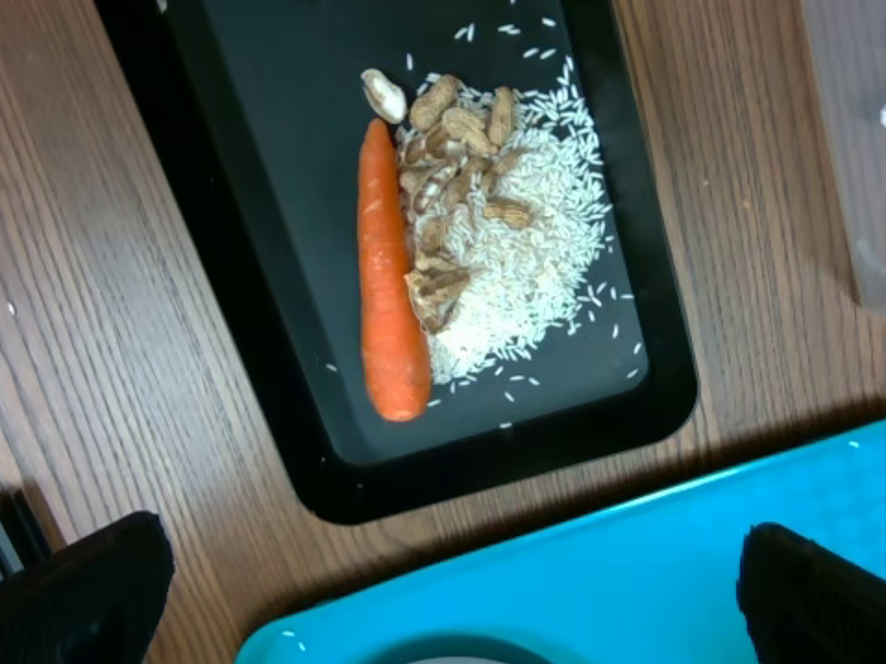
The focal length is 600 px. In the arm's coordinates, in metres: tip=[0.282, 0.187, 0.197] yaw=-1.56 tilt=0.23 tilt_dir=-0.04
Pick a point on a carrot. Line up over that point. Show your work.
Carrot: pixel (394, 352)
Going straight down, the gripper lands at: (452, 320)
Gap right in the picture: about -0.025 m
Gap up in the picture: about -0.013 m
Picture right, in the arm's axes = (cos(yaw), sin(yaw)) = (cos(-1.56), sin(-1.56)) = (0.011, -1.000)
Picture up, in the arm's axes = (-sin(yaw), cos(yaw)) = (1.000, 0.011)
Move = gap right * picture right + gap up * picture up = -0.025 * (0.011, -1.000) + (-0.013) * (1.000, 0.011) = (-0.013, 0.025) m
New position = tip + move = (0.282, 0.187) + (-0.013, 0.025) = (0.269, 0.212) m
Length of the move = sqrt((-0.013)^2 + 0.025^2) = 0.028 m
Lined up to begin with (within 0.02 m)? 0.028 >= 0.02, so no
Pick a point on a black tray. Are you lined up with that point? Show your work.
Black tray: pixel (243, 67)
Going straight down, the gripper lands at: (452, 320)
Gap right in the picture: about -0.094 m
Gap up in the picture: about 0.111 m
Picture right, in the arm's axes = (cos(yaw), sin(yaw)) = (cos(-1.56), sin(-1.56)) = (0.011, -1.000)
Picture up, in the arm's axes = (-sin(yaw), cos(yaw)) = (1.000, 0.011)
Move = gap right * picture right + gap up * picture up = -0.094 * (0.011, -1.000) + 0.111 * (1.000, 0.011) = (0.110, 0.095) m
New position = tip + move = (0.282, 0.187) + (0.110, 0.095) = (0.392, 0.282) m
Length of the move = sqrt(0.110^2 + 0.095^2) = 0.145 m
Lined up (within 0.02 m)? 0.145 >= 0.02, so no
